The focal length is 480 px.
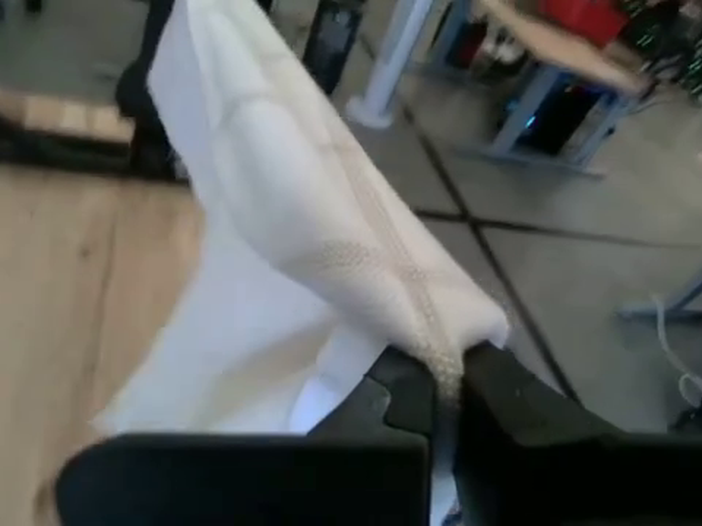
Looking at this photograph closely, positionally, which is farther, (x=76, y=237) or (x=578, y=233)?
(x=578, y=233)

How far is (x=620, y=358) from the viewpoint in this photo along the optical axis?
2019mm

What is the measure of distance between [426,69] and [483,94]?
50.3 cm

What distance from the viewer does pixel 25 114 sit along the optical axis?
71.7 centimetres

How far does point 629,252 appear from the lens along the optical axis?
272.6cm

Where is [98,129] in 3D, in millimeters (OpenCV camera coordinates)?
(-381, -203, 743)

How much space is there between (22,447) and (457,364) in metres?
0.497

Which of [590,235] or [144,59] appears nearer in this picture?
[144,59]

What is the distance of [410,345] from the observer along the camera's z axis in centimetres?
8.5

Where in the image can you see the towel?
[285, 219]

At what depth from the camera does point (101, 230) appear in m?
0.633

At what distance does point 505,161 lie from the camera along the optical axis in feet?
9.730

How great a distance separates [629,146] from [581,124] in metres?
1.112

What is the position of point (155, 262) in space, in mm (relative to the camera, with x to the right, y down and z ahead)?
(-250, -1, 628)

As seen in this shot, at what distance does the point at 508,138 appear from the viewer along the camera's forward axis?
295.0cm

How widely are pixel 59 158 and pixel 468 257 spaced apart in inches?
68.38

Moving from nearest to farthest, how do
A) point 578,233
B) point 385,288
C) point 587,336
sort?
point 385,288
point 587,336
point 578,233

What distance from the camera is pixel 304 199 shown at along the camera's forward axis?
0.118 meters
